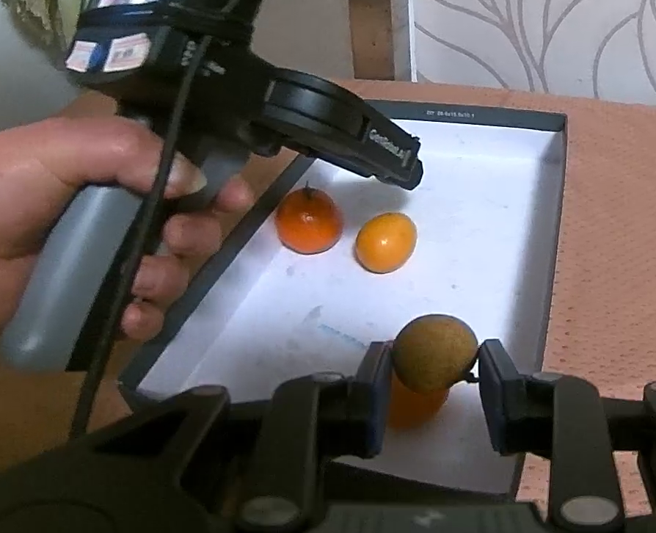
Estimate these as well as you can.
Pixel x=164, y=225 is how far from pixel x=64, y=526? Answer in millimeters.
approx 157 mm
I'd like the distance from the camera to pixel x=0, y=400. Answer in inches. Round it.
Estimated at 11 in.
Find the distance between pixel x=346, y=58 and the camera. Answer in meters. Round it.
Roughly 0.63 m.
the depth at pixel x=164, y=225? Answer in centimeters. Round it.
Pixel x=164, y=225 sits about 20 cm away.
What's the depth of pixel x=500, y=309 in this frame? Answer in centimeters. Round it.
About 28 cm from the camera.
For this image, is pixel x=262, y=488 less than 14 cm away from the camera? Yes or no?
yes
